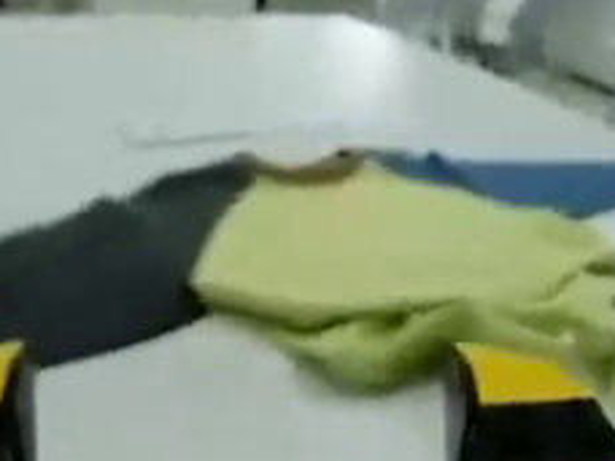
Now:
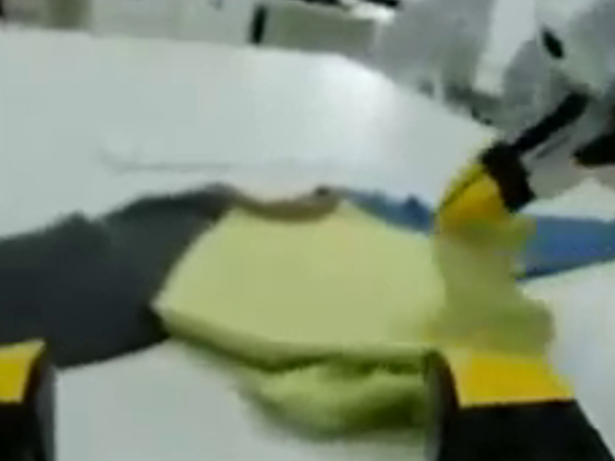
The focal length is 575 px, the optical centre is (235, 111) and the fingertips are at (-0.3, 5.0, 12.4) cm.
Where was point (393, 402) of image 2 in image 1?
[433, 349]
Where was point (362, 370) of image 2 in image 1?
[398, 323]
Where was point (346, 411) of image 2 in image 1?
[390, 363]
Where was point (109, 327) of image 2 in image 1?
[145, 306]
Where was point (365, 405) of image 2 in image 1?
[407, 355]
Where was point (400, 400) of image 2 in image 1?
[439, 347]
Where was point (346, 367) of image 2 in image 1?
[383, 322]
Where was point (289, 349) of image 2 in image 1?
[322, 309]
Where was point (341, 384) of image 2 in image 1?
[381, 337]
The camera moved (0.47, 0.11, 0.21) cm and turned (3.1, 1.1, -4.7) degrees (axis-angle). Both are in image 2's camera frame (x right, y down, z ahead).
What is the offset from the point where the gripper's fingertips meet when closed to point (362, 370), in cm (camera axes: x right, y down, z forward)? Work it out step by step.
In image 1: (398, 323)
Lens distortion: too large to triangulate
Depth ≈ 29.3 cm
Right of the camera ≈ 7.1 cm
Down from the camera ≈ 14.5 cm
Offset = (right, down, depth) − fingertips = (7.1, 14.5, 29.3) − (-0.3, 5.0, 12.4) = (7.4, 9.5, 16.9) cm
Would the fingertips close on that exact spot? no
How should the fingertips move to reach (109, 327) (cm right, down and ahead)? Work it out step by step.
In image 1: (145, 306)
Lens distortion: too large to triangulate
Depth ≈ 31.3 cm
Right of the camera ≈ -7.4 cm
Down from the camera ≈ 12.6 cm
Offset = (right, down, depth) − fingertips = (-7.4, 12.6, 31.3) − (-0.3, 5.0, 12.4) = (-7.1, 7.6, 18.9) cm
Would the fingertips close on that exact spot? no
